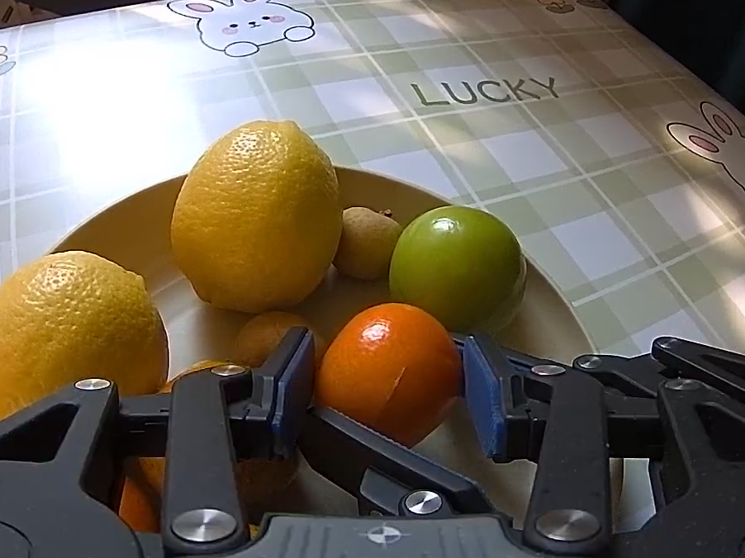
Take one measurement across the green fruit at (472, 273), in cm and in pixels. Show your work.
Real size ≈ 4.3 cm
Endpoints: (400, 235), (521, 300)
Size in pixels = √((521 − 400)² + (300 − 235)²) = 137 px
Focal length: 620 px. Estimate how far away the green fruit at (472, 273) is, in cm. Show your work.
Depth = focal length × real size ÷ size in pixels = 620 × 4.3 ÷ 137 = 19.5 cm
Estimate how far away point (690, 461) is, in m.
0.070
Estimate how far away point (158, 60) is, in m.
0.309
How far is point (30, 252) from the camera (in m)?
0.211
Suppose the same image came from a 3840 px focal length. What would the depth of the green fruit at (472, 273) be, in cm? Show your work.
Depth = focal length × real size ÷ size in pixels = 3840 × 4.3 ÷ 137 = 120.5 cm
